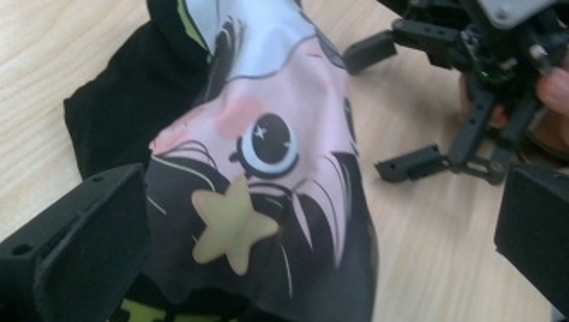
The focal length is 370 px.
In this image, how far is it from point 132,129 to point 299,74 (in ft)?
0.256

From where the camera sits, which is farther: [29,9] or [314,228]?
[29,9]

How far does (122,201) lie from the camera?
0.080 m

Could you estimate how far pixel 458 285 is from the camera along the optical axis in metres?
0.227

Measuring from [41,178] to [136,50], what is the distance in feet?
0.264

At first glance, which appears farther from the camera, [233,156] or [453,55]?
[453,55]

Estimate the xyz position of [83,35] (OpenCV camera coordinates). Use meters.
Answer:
(-0.127, -0.079, 0.231)

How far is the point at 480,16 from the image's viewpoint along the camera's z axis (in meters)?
0.211

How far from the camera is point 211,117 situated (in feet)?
0.460

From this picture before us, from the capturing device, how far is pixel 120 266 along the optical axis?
0.265ft

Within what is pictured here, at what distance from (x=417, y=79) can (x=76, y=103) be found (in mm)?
263

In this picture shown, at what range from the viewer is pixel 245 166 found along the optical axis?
0.475 feet

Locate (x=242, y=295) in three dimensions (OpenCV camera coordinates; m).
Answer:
(-0.017, 0.055, 0.154)

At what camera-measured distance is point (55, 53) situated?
0.218 meters

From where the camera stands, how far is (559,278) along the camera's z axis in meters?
0.076

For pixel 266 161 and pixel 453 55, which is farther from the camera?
pixel 453 55

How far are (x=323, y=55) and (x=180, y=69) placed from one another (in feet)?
0.264
